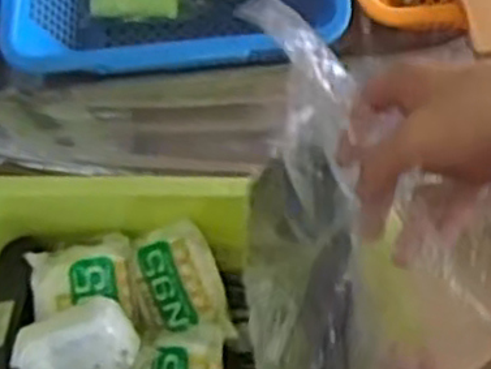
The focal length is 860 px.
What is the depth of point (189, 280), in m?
0.94
